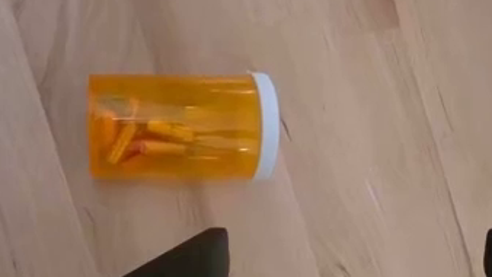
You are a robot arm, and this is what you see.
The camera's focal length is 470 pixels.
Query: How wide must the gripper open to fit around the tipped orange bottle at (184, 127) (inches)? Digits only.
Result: 1.6
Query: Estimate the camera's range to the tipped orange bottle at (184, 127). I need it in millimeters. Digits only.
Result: 181
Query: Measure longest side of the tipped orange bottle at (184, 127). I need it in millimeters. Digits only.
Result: 70
